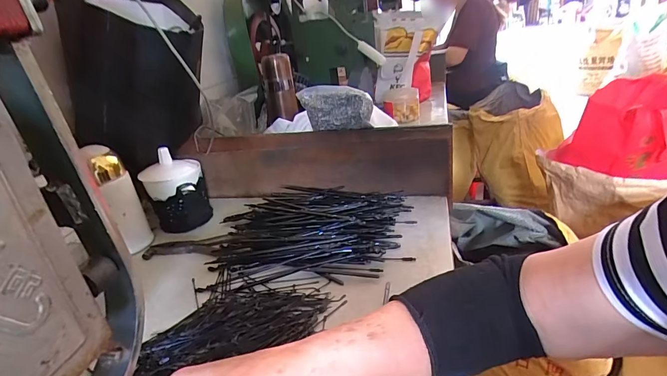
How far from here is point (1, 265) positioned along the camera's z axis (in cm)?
14.0

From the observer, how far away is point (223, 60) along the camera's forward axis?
94.0 centimetres

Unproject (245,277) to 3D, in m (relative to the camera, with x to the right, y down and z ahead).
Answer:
(-0.110, 0.112, 0.454)

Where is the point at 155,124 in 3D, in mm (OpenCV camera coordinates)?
(-282, -100, 573)

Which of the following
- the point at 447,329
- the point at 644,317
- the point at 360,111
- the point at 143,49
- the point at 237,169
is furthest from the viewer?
the point at 237,169

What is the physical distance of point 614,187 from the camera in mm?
920

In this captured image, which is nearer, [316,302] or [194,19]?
[316,302]

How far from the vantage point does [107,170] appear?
50.6 cm

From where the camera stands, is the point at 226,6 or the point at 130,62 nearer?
the point at 130,62

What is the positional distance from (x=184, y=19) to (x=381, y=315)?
51.8 cm

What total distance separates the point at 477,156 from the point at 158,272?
159.6cm

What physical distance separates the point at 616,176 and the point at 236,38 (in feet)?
3.30

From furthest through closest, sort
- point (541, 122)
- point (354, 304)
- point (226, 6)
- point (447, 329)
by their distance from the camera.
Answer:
point (541, 122) → point (226, 6) → point (354, 304) → point (447, 329)

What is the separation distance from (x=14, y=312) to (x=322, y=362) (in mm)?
168

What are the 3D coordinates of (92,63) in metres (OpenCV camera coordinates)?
(-0.338, -0.174, 0.508)

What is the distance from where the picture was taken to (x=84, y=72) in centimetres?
52.2

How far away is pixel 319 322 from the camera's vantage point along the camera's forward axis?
37.8 cm

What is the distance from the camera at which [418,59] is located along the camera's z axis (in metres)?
1.34

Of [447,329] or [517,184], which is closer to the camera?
[447,329]

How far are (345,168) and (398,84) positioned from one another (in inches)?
28.99

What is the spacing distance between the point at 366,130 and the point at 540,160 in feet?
2.61

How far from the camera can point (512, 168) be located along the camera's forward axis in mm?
1503

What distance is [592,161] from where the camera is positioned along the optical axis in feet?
3.08
